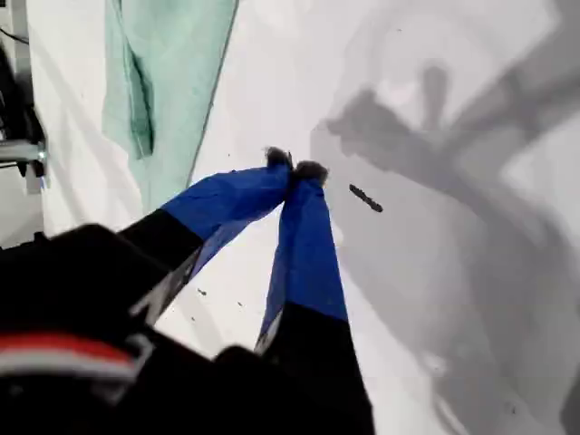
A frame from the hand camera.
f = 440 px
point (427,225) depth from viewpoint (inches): 5.9
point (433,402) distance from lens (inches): 6.6
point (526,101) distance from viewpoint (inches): 4.6
